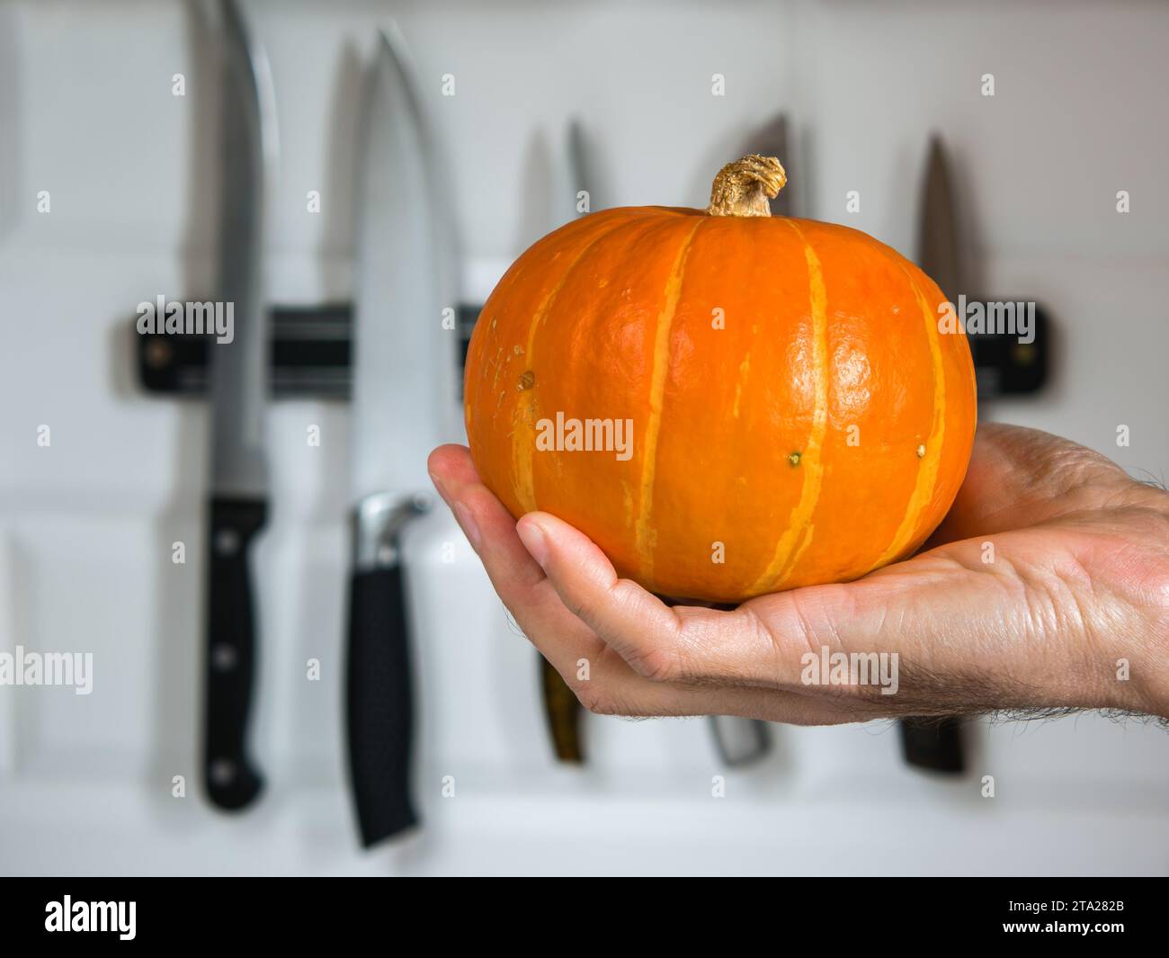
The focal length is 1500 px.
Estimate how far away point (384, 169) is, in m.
0.599
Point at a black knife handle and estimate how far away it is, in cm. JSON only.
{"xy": [229, 653], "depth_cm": 60.8}
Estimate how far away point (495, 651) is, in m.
0.640
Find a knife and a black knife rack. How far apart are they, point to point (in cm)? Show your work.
Knife: pixel (393, 425), depth ≈ 59.7 cm
Black knife rack: pixel (328, 353), depth ≈ 61.9 cm
Gap in the image plane ≈ 4.2 cm
Depth gap = 61.9 - 59.7 = 2.2 cm
Total distance = √(gap in the image plane² + depth gap²) = √(4.2² + 2.2²) = 4.7 cm
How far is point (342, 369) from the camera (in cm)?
62.0
